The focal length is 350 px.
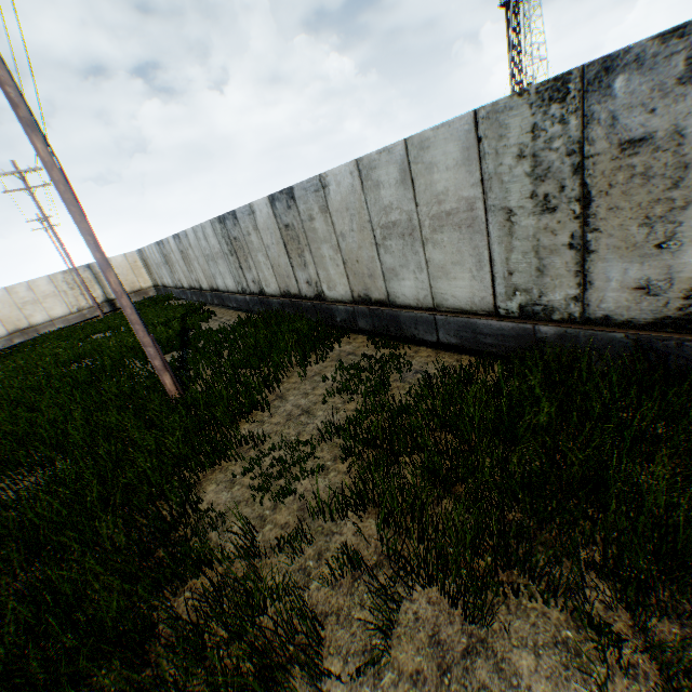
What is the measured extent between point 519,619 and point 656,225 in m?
4.07

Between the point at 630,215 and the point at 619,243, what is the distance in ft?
1.05

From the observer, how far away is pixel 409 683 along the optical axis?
250 centimetres

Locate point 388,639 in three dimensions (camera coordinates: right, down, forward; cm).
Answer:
(34, 235, 277)

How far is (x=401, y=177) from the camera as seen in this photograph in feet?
19.2

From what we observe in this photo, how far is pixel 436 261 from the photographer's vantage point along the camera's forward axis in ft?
19.9

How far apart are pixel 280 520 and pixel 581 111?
18.8ft

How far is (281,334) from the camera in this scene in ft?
33.0

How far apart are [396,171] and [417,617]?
6.02 m

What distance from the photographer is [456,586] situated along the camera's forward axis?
2852 millimetres

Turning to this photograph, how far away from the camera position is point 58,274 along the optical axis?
80.0 ft

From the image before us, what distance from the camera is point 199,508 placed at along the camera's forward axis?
4.57 metres

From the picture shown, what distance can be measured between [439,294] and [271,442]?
392cm

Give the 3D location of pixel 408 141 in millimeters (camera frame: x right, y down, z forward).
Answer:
(981, -3232, 5457)

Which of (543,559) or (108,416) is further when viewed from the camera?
(108,416)

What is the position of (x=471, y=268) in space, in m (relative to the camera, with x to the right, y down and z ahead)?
(2.04, -1.25, 5.61)

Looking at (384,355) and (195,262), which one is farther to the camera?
(195,262)

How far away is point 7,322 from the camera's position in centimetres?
2311

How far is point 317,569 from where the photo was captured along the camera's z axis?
136 inches

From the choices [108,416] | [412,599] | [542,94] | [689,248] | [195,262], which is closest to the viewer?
[412,599]

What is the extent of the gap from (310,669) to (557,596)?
2025 millimetres

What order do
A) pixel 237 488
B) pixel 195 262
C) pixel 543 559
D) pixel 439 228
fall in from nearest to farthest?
pixel 543 559
pixel 237 488
pixel 439 228
pixel 195 262

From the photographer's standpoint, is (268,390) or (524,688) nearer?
(524,688)
